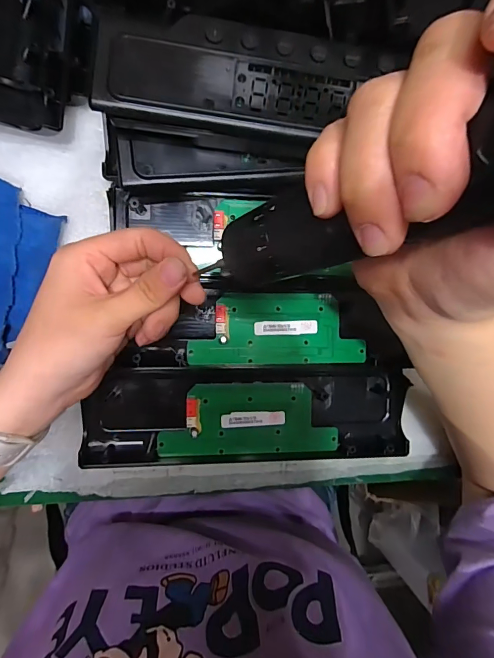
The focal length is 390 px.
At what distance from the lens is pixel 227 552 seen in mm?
274

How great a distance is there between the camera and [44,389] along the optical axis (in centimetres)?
20.5

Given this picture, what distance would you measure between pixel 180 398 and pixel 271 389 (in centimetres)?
7.0

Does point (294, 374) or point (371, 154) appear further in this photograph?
point (294, 374)

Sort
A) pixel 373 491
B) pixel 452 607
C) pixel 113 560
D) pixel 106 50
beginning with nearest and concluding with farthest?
pixel 106 50 < pixel 452 607 < pixel 113 560 < pixel 373 491

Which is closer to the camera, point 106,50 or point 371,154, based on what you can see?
point 371,154

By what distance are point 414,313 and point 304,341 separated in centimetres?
14.8

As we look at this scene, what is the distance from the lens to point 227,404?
0.969ft

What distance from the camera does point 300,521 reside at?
401 mm

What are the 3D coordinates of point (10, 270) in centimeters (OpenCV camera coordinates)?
(-17.1, -4.2, 27.8)

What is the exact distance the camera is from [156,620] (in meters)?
0.234

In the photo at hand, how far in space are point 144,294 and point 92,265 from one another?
0.113ft

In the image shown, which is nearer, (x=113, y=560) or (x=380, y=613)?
(x=380, y=613)

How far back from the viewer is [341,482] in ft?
1.064

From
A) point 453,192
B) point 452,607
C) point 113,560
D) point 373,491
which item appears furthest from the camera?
point 373,491

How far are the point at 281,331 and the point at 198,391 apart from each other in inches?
3.09

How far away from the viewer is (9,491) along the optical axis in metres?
0.287

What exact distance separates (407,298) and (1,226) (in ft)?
0.899

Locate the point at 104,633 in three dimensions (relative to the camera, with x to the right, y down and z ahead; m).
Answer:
(-0.083, 0.177, 0.224)

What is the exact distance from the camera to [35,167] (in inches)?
11.19

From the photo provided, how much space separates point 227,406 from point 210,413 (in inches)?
0.56

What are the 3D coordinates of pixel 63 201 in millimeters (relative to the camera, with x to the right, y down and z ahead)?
(-137, -95, 287)

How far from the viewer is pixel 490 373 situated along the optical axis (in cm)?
18.6
